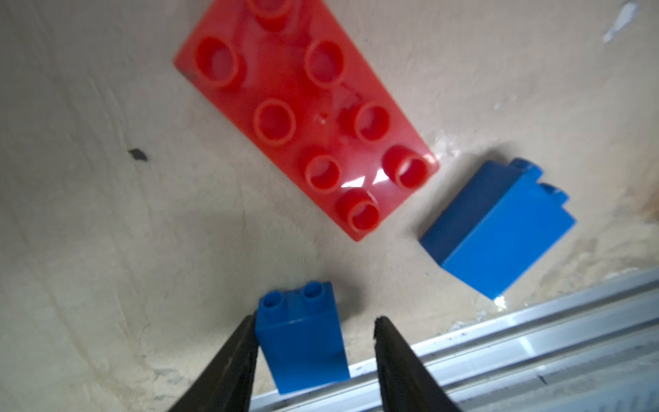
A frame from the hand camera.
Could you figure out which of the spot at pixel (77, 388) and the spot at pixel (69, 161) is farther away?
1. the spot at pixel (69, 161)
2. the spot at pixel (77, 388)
2

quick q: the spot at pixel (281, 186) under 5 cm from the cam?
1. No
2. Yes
1

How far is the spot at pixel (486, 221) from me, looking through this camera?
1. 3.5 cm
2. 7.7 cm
2

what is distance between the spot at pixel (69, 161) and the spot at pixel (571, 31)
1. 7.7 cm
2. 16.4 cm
2

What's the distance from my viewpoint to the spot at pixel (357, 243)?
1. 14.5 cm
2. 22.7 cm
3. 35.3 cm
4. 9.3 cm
4

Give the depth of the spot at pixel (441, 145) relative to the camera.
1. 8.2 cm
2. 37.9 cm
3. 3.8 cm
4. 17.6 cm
1

